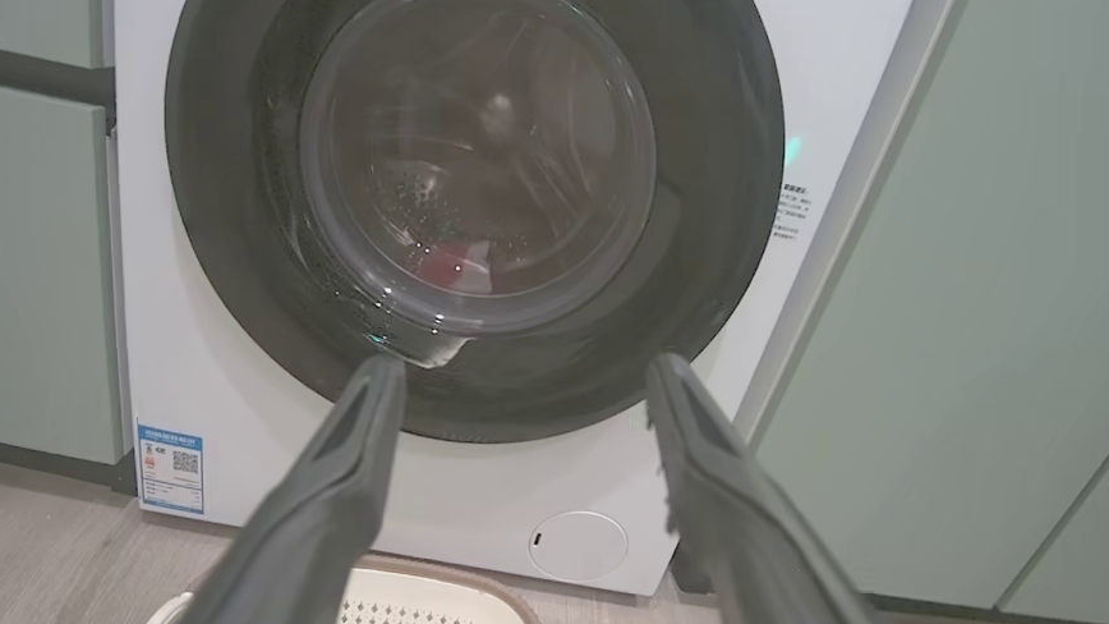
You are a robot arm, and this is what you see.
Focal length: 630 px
[request] I need the width of the blue energy sticker near (169, 449). Roughly is fine.
[reply] 7 cm.
[request] Who is nearer to the camera, the white washing machine near (498, 72) or the blue energy sticker near (169, 449)?
[reply] The white washing machine.
